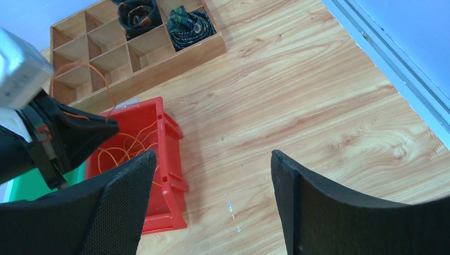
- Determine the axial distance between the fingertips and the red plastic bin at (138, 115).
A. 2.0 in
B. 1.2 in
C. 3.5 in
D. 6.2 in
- D
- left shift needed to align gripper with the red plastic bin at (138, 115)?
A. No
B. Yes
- B
